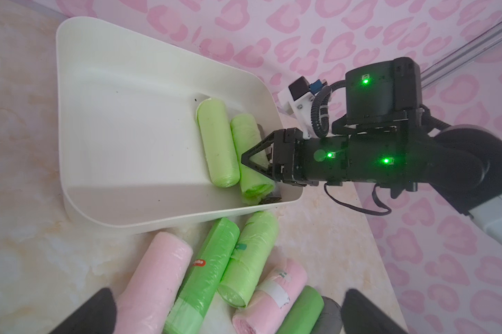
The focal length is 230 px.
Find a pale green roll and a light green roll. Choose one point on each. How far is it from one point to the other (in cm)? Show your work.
Pale green roll: at (211, 113), depth ≈ 39.5 cm
Light green roll: at (259, 234), depth ≈ 34.8 cm
Difference in the image plane ≈ 19.5 cm
Depth difference = 39.5 - 34.8 = 4.7 cm
Total distance = √(difference in the image plane² + depth difference²) = √(19.5² + 4.7²) = 20.1 cm
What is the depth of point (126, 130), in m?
0.338
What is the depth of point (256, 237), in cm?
34.2
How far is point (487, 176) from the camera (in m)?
0.181
